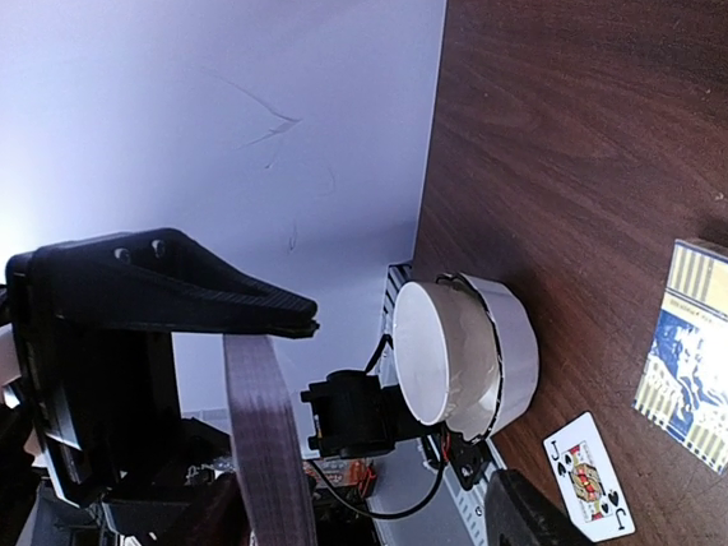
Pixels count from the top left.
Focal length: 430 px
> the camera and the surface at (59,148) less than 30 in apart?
Yes
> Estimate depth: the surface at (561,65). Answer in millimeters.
242 mm
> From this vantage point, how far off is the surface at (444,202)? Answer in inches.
17.2 in
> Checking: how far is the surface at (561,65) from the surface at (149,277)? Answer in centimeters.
26.8 cm
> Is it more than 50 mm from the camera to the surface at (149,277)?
Yes
